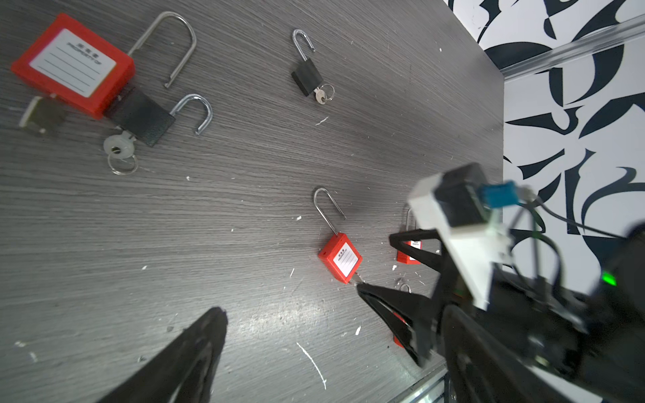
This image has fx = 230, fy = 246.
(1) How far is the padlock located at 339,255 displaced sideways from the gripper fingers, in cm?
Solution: Probably 1.3 cm to the right.
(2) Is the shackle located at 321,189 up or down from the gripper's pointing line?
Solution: You'd move down.
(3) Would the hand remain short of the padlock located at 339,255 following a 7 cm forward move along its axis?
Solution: Yep.
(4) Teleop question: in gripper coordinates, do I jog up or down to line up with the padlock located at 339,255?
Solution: The gripper should go down.
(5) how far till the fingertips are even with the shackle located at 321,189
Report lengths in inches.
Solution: Something like 7.5 in.
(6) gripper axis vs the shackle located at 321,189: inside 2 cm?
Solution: Nope.
